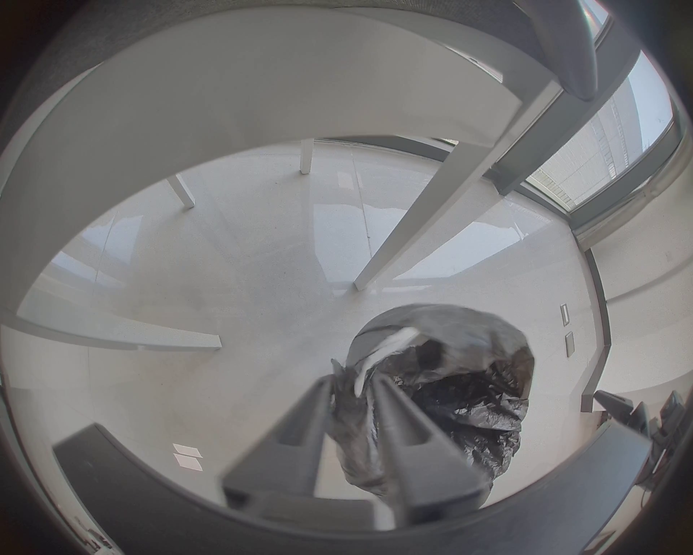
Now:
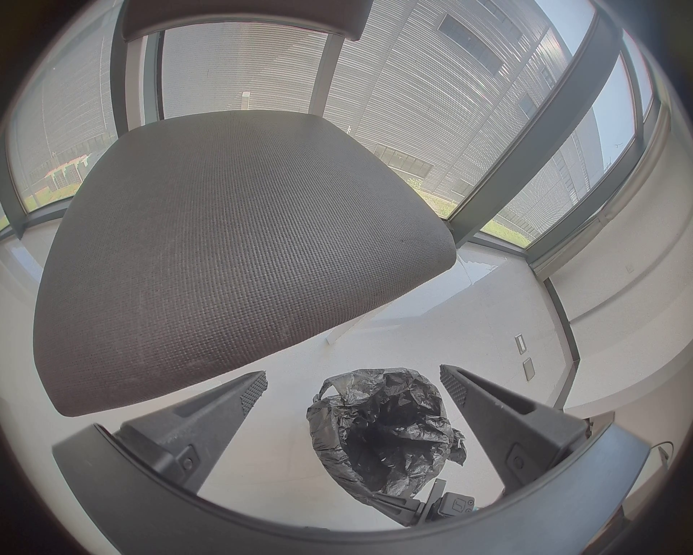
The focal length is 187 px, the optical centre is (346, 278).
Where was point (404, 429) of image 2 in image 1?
[467, 412]
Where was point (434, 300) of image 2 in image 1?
[482, 249]
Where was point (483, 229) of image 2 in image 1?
[528, 180]
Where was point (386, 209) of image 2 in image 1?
out of view
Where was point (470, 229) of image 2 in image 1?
[516, 178]
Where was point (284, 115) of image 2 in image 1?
out of view
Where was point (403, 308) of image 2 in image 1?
[449, 253]
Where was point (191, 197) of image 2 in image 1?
out of view
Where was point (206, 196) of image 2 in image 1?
out of view
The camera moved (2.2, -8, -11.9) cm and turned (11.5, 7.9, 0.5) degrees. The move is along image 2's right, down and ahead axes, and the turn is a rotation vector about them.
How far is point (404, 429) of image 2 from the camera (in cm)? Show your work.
Match in image 1: (467, 412)
Lens distortion: too large to triangulate
Estimated depth ≈ 27.5 cm
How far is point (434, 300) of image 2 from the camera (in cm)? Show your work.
Match in image 1: (482, 249)
Lens distortion: too large to triangulate
Estimated depth ≈ 75.2 cm
